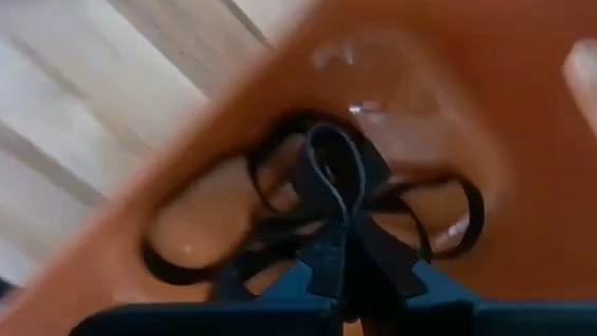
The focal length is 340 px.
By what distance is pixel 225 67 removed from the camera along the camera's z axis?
0.578 feet

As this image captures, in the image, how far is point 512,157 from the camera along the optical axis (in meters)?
0.19

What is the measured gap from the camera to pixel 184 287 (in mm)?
224

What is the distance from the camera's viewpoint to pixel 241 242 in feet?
0.70

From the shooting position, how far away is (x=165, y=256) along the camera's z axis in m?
0.22

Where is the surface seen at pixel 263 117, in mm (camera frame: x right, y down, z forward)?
(-18, -27, 186)

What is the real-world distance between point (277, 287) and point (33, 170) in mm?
199

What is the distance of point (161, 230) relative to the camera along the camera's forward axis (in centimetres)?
21.1

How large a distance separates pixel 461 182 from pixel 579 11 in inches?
4.15

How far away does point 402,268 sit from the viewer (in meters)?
0.07

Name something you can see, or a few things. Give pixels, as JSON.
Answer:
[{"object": "black rubber band", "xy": [334, 181]}]

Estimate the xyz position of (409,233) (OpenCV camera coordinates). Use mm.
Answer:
(69, 41, 209)

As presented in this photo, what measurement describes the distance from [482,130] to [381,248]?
0.14 meters

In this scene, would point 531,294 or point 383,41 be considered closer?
point 383,41

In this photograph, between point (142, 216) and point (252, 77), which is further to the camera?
point (142, 216)

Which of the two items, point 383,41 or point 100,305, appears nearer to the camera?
point 383,41

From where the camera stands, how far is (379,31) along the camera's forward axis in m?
0.17

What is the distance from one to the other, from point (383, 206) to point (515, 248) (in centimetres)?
9.4
